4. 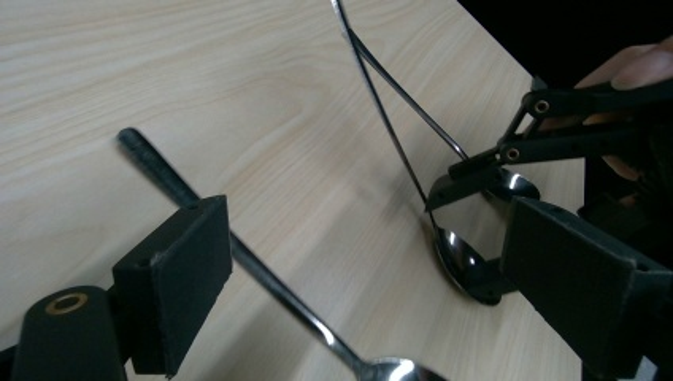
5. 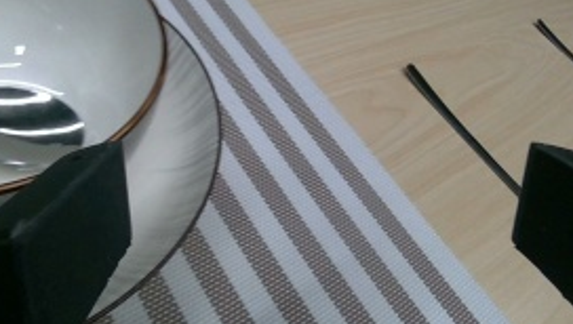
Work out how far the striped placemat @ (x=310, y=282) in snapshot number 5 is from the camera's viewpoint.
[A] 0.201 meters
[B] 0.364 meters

[A] 0.201 meters

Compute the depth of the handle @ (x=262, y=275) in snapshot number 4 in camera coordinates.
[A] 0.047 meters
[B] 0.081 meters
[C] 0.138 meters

[C] 0.138 meters

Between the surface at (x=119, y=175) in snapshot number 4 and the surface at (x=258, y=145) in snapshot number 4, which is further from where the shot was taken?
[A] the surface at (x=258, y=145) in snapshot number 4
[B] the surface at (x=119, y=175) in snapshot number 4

[A] the surface at (x=258, y=145) in snapshot number 4

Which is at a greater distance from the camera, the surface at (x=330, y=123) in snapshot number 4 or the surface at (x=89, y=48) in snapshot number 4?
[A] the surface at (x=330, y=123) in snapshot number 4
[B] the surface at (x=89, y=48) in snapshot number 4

[A] the surface at (x=330, y=123) in snapshot number 4

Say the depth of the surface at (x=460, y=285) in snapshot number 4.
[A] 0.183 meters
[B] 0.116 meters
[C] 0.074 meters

[A] 0.183 meters

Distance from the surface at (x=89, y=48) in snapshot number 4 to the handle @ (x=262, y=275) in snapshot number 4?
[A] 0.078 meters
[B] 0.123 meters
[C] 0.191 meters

[B] 0.123 meters

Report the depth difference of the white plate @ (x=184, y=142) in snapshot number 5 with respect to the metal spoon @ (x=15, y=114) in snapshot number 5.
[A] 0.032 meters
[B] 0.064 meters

[A] 0.032 meters

